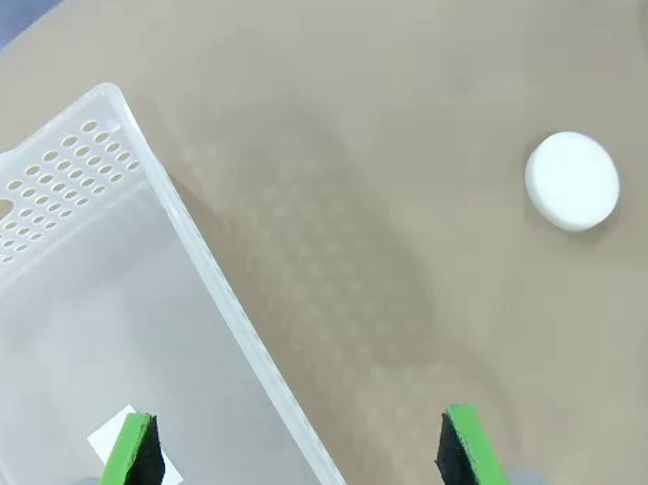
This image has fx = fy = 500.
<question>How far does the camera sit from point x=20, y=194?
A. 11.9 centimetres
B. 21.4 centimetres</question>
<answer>B. 21.4 centimetres</answer>
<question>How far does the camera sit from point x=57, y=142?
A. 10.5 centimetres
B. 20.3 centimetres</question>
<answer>B. 20.3 centimetres</answer>
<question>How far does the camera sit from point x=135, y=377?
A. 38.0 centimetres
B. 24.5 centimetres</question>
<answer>B. 24.5 centimetres</answer>
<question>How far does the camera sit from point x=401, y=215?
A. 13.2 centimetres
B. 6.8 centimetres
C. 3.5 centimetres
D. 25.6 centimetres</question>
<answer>D. 25.6 centimetres</answer>
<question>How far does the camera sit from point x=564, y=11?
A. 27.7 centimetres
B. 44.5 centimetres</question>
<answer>A. 27.7 centimetres</answer>
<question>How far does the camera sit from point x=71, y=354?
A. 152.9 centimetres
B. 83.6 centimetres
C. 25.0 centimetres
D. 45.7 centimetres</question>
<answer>C. 25.0 centimetres</answer>
